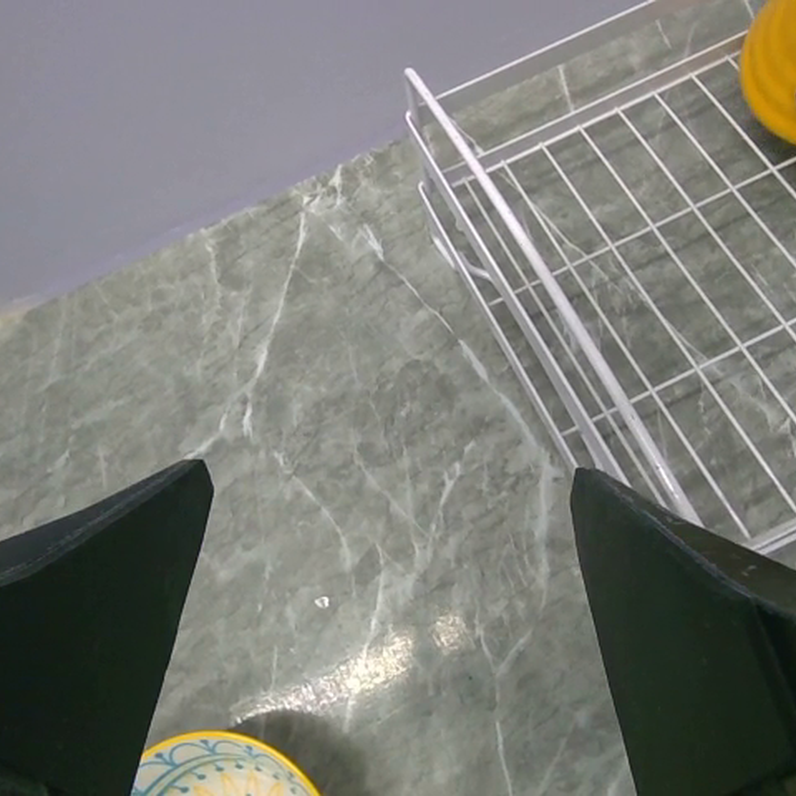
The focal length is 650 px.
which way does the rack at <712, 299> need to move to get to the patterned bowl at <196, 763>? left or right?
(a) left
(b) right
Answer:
(a) left
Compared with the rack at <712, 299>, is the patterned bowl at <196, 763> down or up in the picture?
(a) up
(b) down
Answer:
(b) down
